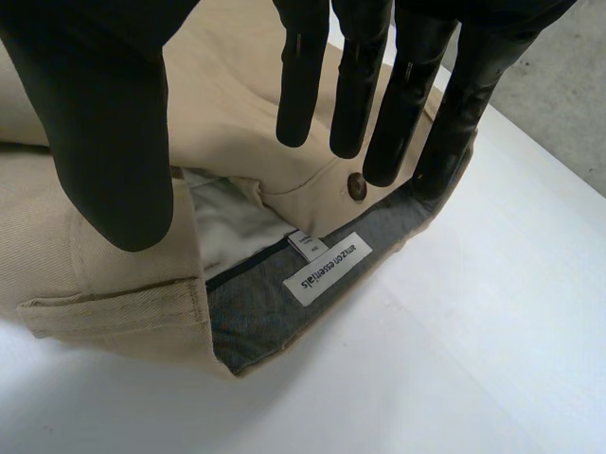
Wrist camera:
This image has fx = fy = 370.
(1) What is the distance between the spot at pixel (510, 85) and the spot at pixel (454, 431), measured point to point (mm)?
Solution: 603 mm.
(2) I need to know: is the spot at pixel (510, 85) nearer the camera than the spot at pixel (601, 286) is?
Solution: No.
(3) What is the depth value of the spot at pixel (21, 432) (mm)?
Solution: 135 mm.
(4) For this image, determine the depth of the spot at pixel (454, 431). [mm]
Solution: 191 mm.
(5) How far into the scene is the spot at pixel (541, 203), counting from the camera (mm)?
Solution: 437 mm.
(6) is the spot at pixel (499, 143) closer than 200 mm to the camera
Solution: No.
